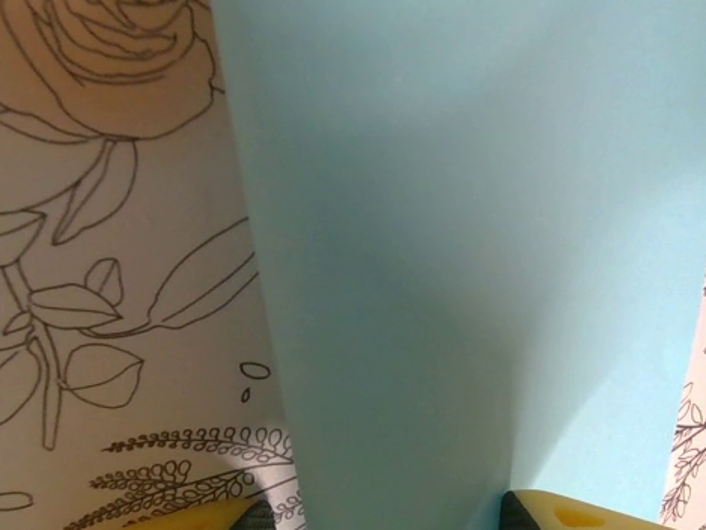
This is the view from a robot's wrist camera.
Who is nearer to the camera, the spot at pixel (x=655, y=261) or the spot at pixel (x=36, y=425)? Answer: the spot at pixel (x=36, y=425)
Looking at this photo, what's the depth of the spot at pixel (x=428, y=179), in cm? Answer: 7.8 cm
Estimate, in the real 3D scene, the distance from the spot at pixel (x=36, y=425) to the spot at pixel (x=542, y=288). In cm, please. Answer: 7.3 cm
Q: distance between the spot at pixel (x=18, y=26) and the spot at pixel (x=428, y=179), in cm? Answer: 4.8 cm
